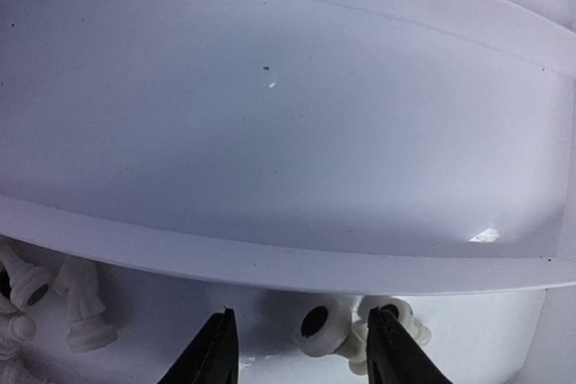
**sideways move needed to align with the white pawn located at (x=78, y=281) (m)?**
That's 0.069 m to the left.

